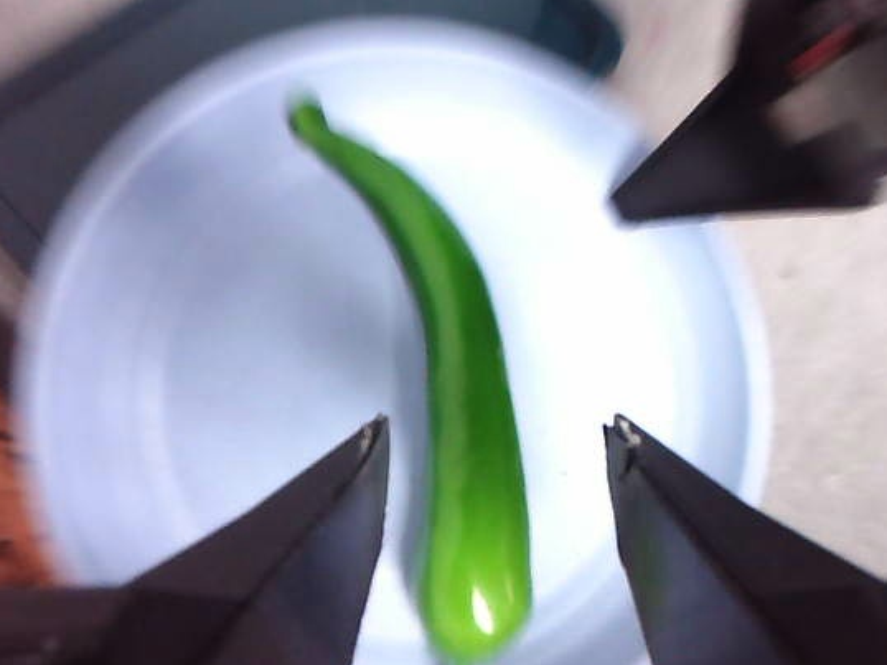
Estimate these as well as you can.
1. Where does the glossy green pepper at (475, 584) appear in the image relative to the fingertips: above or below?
below
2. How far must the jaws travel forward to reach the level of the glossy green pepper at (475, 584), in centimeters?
6.2 centimeters
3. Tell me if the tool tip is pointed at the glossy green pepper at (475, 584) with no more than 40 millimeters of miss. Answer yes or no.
no
